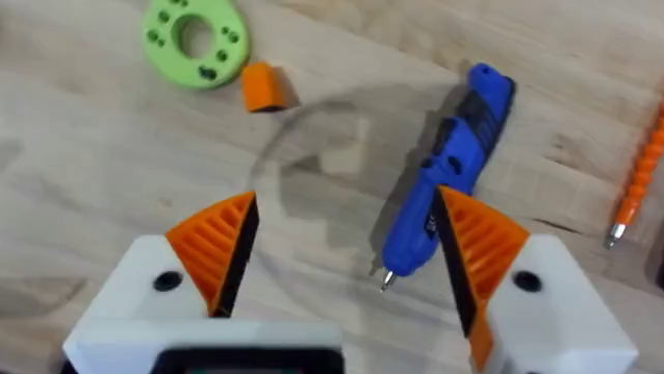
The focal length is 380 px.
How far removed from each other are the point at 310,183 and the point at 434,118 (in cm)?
13.6

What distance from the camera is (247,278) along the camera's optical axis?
393 millimetres

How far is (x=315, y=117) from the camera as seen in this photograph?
1.191 feet

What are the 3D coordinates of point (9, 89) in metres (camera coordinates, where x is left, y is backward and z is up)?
(0.296, -0.352, 0.090)

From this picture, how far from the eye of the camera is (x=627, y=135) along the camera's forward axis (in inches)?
14.71

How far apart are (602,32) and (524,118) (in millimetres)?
106

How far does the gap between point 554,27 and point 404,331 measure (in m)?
0.337

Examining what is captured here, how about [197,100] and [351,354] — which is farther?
[351,354]

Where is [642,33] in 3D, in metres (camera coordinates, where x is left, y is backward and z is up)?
(-0.296, -0.357, 0.146)

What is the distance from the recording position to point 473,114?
0.330m

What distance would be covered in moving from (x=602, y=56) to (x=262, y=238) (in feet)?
1.226

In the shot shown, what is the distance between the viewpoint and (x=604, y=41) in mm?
357

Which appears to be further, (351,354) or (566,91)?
(351,354)

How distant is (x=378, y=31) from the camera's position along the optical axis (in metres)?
0.350

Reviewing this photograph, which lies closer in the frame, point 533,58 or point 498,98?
point 498,98

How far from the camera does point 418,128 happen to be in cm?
36.7

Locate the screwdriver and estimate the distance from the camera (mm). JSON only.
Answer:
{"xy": [447, 171], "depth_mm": 333}

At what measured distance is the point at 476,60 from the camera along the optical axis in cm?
35.7
